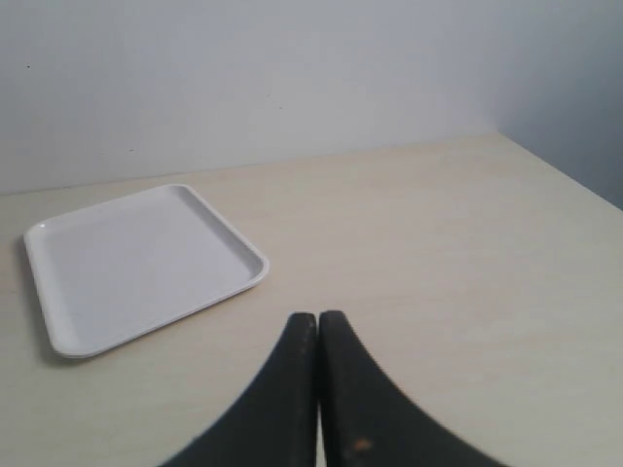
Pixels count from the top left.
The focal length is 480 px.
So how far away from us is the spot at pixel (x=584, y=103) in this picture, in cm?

The spot at pixel (x=584, y=103) sits about 76.1 centimetres away.

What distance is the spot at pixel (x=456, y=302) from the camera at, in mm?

The depth is 432 millimetres.

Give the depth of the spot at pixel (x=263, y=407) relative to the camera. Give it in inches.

I'd say 3.0 inches.

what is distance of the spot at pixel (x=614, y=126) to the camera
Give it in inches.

Depth: 31.3 inches.

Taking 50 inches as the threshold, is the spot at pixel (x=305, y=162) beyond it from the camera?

No

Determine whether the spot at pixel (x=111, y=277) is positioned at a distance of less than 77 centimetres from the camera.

Yes

